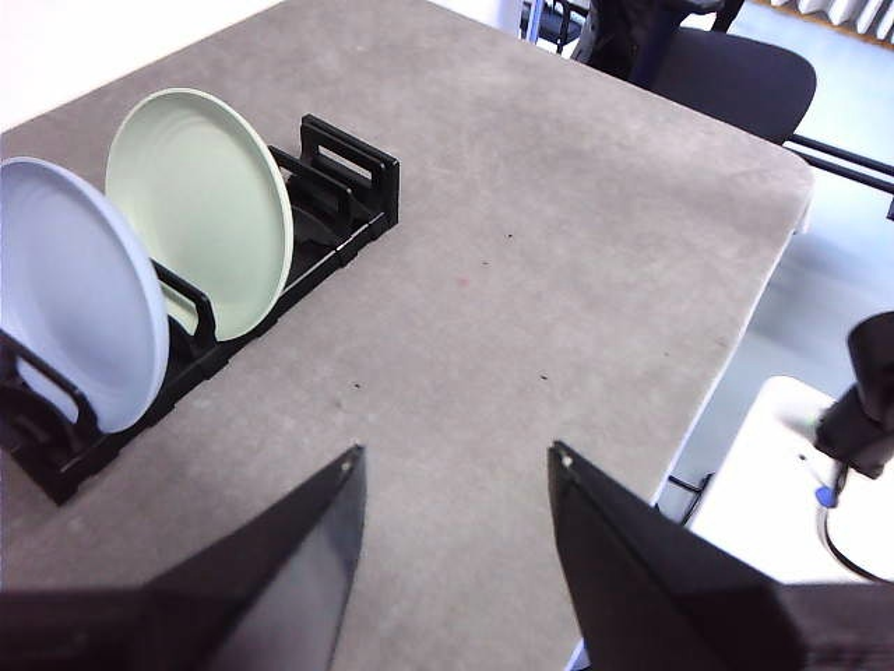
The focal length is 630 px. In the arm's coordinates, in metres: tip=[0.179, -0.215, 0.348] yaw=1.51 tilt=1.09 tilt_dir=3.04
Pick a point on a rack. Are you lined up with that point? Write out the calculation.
Rack: at (60, 448)
Spot straight below the gripper: below the image
Offset right in the image ≈ -0.267 m
Offset up in the image ≈ 0.181 m
Image right, in the arm's axes = (cos(yaw), sin(yaw)) = (cos(1.51), sin(1.51)) = (0.061, 0.998)
Image up, in the arm's axes = (-sin(yaw), cos(yaw)) = (-0.998, 0.061)
Move = offset right · image right + offset up · image up = -0.267 · (0.061, 0.998) + 0.181 · (-0.998, 0.061) = (-0.197, -0.255) m
Goal = tip + move = (0.179, -0.215) + (-0.197, -0.255) = (-0.018, -0.470) m
Distance to move = √((-0.197)² + (-0.255)²) = 0.322 m
Lined up (within 0.02 m)? 0.322 ≥ 0.02, so no
